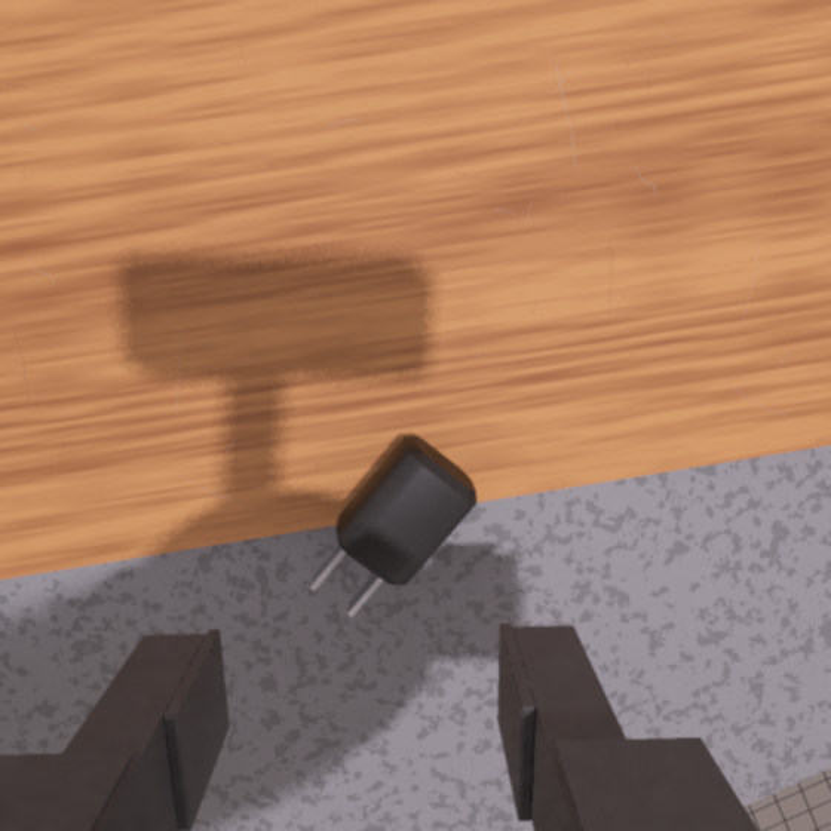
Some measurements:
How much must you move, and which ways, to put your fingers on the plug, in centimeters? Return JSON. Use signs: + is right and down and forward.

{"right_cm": 0.8, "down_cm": -2.3, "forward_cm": 2.9}

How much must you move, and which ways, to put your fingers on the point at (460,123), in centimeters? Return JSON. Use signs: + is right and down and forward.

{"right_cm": 2.4, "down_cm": -11.8, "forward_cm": 5.3}

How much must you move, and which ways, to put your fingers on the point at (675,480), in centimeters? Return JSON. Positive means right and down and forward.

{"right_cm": 8.8, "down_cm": -2.3, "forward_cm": 5.5}

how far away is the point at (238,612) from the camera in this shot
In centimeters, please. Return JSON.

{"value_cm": 18.1}

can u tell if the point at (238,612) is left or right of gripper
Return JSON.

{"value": "left"}

